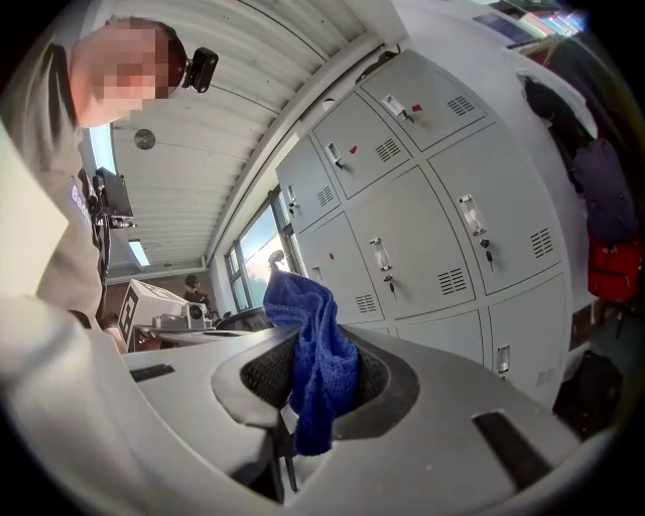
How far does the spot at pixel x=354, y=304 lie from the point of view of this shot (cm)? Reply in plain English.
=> 55.4 centimetres, roughly.
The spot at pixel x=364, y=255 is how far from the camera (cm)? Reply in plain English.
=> Estimated at 51.1 centimetres.
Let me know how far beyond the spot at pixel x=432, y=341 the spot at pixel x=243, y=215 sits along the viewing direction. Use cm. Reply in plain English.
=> Approximately 193.2 centimetres.
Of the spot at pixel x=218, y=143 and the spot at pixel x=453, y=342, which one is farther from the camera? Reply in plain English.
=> The spot at pixel x=218, y=143 is further.
